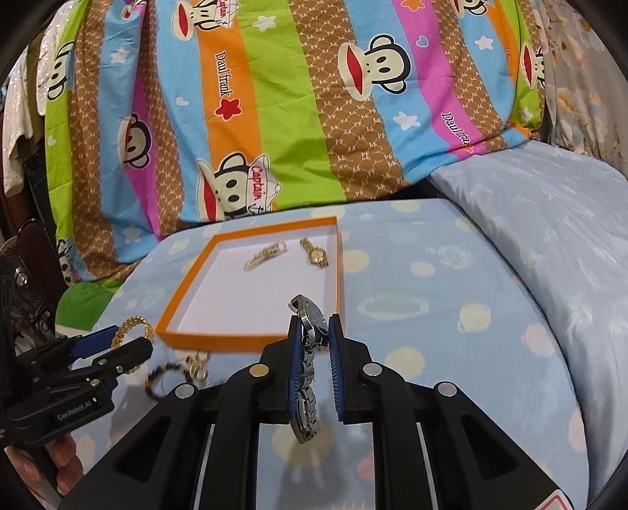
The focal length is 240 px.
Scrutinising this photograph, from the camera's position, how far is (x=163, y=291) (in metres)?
0.339

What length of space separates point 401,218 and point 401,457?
0.367 meters

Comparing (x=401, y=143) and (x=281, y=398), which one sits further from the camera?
(x=401, y=143)

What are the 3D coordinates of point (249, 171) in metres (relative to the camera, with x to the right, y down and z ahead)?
(-0.156, -0.219, 0.532)

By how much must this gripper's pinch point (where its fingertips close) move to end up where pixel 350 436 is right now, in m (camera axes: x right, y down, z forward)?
(0.025, 0.092, 0.018)

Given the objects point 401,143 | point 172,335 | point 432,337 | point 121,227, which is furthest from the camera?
point 121,227

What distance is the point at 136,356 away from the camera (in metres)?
0.133

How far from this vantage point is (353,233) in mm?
359

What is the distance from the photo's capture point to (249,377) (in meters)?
0.070

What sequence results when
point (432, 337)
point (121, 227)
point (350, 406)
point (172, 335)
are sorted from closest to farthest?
point (350, 406) → point (432, 337) → point (172, 335) → point (121, 227)

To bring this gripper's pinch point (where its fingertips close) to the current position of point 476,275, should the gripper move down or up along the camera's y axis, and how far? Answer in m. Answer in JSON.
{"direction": "up", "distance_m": 0.023}

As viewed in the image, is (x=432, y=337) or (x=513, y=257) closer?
(x=432, y=337)

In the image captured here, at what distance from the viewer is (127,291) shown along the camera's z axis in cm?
36.2

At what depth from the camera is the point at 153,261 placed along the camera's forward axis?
42.6 centimetres

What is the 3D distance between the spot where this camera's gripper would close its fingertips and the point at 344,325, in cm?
10.8

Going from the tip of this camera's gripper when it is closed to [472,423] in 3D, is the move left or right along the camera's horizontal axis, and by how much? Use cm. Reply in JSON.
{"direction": "right", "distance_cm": 4.3}

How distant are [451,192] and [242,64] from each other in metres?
0.583

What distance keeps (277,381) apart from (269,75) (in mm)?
654

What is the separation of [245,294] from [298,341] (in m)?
0.217

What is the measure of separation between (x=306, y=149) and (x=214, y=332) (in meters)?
0.429

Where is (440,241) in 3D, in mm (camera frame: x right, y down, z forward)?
(173, -31, 303)

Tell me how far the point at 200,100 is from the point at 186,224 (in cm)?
33.3

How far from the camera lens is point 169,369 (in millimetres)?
221

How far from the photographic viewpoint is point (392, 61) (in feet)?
1.432

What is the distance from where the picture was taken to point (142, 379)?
0.212 metres

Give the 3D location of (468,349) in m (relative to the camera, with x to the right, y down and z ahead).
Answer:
(0.137, 0.077, 0.177)

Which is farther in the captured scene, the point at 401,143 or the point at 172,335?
the point at 401,143
